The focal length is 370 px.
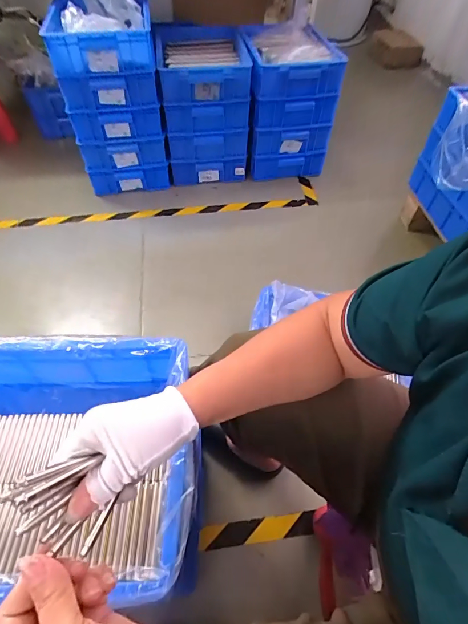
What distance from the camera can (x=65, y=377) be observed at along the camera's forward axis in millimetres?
575

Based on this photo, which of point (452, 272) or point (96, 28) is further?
point (96, 28)

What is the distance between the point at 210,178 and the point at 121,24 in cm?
55.0

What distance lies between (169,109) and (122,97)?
0.146m

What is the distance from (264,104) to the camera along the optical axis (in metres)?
1.214

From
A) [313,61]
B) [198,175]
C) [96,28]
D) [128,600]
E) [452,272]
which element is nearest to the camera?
[452,272]

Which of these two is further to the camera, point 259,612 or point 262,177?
point 262,177

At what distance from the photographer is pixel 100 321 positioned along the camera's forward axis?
42.49 inches

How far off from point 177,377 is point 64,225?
3.147 ft

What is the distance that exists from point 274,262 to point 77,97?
76.8cm

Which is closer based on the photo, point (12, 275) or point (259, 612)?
point (259, 612)

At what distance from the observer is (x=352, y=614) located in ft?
1.266

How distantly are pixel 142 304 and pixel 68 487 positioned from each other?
0.831m

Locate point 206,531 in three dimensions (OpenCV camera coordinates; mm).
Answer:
(-56, 446, 743)

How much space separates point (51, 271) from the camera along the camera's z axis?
1.094 m

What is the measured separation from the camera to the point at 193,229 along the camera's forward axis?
4.153 feet

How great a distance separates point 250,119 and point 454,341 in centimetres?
120.7

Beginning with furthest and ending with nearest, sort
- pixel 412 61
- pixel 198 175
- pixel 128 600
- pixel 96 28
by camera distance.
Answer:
pixel 412 61
pixel 198 175
pixel 96 28
pixel 128 600

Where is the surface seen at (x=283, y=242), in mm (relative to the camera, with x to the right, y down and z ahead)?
(174, -242, 1276)

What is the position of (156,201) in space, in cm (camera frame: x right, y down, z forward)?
(-30.2, -43.1, 141.8)

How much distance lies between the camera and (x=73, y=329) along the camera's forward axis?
3.475ft

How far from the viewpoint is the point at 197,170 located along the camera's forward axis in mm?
1380

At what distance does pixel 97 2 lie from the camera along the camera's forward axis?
99.2 centimetres
